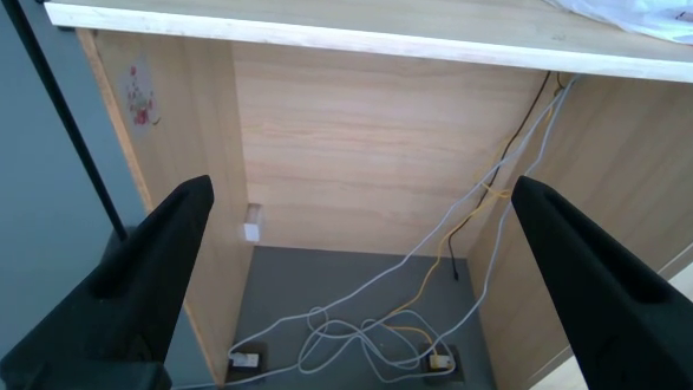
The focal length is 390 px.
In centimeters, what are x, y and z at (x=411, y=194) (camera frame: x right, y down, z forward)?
(18.6, 0.1, 114.8)

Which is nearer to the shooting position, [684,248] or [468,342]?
[684,248]

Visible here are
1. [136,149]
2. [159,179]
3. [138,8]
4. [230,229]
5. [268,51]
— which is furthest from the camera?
[230,229]

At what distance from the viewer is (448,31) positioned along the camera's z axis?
0.356 metres

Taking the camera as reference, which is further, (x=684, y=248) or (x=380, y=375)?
(x=380, y=375)

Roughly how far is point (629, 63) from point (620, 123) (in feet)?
1.468

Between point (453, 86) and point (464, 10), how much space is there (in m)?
0.532

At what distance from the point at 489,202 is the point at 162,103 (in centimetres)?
92.0

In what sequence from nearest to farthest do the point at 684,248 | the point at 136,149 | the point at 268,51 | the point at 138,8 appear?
1. the point at 138,8
2. the point at 136,149
3. the point at 684,248
4. the point at 268,51

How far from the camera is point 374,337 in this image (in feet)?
3.724

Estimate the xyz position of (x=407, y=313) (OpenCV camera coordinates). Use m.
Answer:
(0.183, 0.359, 1.189)

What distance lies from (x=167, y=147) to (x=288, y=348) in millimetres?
743

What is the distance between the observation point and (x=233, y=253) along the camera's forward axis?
993 mm

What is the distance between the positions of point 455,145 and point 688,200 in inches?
19.96

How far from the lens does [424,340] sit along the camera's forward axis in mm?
1143

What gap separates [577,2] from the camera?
1.388 feet

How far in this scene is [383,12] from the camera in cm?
37.1

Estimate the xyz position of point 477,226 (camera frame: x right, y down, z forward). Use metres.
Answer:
(0.399, 0.098, 1.220)

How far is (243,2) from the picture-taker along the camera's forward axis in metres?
0.354

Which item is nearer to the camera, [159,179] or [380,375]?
[159,179]

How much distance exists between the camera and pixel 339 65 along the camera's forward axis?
871mm

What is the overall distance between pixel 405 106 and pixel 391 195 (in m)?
0.291

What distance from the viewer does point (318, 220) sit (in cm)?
121.6
